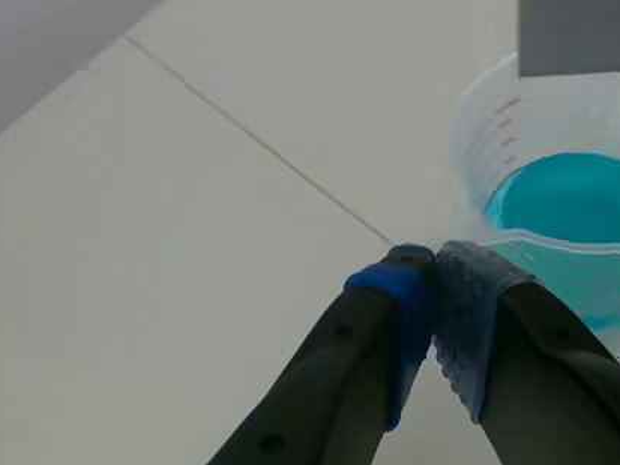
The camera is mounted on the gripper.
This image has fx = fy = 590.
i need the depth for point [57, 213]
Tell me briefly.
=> Close to 37.3 cm.
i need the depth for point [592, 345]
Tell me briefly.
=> Close to 8.6 cm.
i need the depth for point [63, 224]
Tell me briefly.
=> Close to 36.7 cm.
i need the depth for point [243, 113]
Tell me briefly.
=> Close to 36.4 cm.
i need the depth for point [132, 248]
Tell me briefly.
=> Close to 34.0 cm.
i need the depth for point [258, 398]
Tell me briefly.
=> Close to 27.1 cm.
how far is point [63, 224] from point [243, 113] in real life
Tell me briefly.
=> Close to 12.5 cm.
